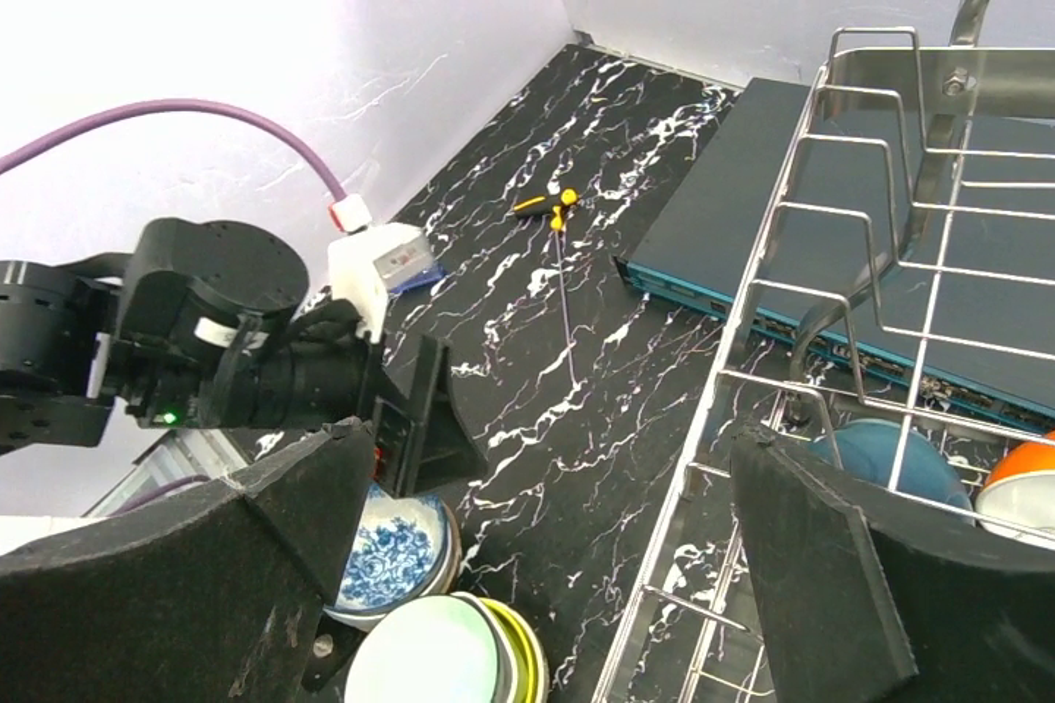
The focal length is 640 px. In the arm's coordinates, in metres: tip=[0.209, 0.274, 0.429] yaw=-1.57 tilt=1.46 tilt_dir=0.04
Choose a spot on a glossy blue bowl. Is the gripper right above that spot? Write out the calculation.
Glossy blue bowl: at (865, 438)
Where the gripper would land: (729, 664)
Offset right in the picture ≈ 0.113 m
Offset up in the picture ≈ 0.109 m
Picture right, in the arm's axes = (cos(yaw), sin(yaw)) = (cos(-1.57), sin(-1.57)) = (0.001, -1.000)
Picture up, in the arm's axes = (-sin(yaw), cos(yaw)) = (1.000, 0.001)
Move = offset right × picture right + offset up × picture up = 0.113 × (0.001, -1.000) + 0.109 × (1.000, 0.001) = (0.109, -0.113) m
Goal = tip + move = (0.209, 0.274) + (0.109, -0.113) = (0.318, 0.161) m
Length of the move = √(0.109² + (-0.113)²) = 0.157 m
Lined up (within 0.02 m)? 0.157 ≥ 0.02, so no
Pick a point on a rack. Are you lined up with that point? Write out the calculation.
Rack: at (938, 87)
Where the gripper would land: (729, 664)
Offset right in the picture ≈ 0.136 m
Offset up in the picture ≈ 0.151 m
Picture right, in the arm's axes = (cos(yaw), sin(yaw)) = (cos(-1.57), sin(-1.57)) = (0.001, -1.000)
Picture up, in the arm's axes = (-sin(yaw), cos(yaw)) = (1.000, 0.001)
Move = offset right × picture right + offset up × picture up = 0.136 × (0.001, -1.000) + 0.151 × (1.000, 0.001) = (0.151, -0.136) m
Goal = tip + move = (0.209, 0.274) + (0.151, -0.136) = (0.360, 0.138) m
Length of the move = √(0.151² + (-0.136)²) = 0.203 m
Lined up (within 0.02 m)? 0.203 ≥ 0.02, so no
